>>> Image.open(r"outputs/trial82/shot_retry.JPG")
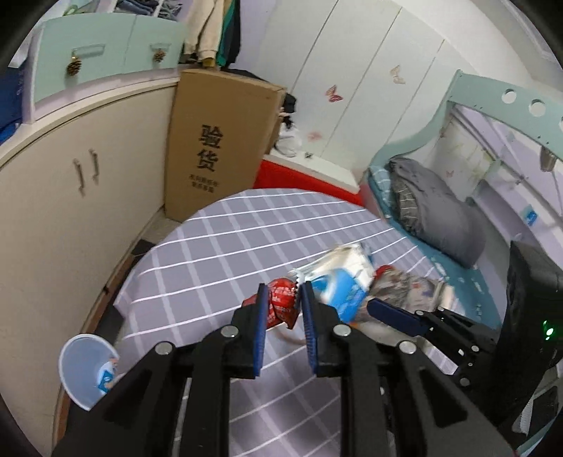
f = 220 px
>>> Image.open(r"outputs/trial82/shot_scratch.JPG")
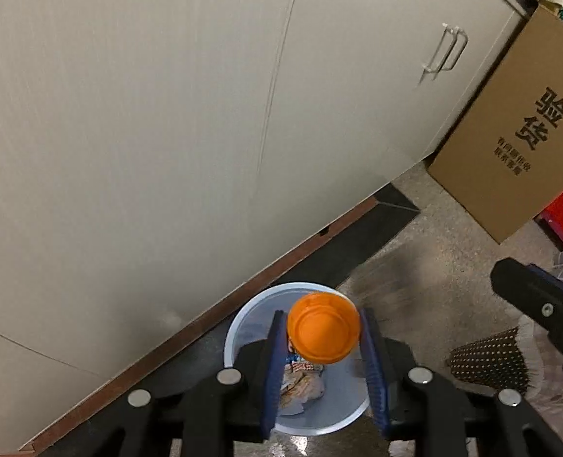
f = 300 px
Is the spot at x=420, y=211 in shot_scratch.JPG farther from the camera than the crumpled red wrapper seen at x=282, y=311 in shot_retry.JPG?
yes
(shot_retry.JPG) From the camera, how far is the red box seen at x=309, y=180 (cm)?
131.4 centimetres
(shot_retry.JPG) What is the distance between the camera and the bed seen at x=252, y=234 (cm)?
29.0 centimetres
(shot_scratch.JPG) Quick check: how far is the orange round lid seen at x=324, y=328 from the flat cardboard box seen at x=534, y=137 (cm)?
102.9 centimetres
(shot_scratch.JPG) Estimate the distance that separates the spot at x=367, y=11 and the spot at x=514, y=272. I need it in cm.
29.4 centimetres
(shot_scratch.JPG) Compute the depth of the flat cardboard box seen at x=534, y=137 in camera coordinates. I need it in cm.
67.9 centimetres
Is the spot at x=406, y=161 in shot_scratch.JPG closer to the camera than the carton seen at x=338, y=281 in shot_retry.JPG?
no
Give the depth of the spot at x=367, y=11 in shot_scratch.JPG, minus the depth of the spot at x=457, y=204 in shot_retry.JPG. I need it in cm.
-84.9 centimetres
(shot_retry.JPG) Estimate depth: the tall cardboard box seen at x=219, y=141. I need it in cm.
84.6 centimetres
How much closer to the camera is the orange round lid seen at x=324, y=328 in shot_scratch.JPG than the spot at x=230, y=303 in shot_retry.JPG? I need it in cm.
9.5 centimetres
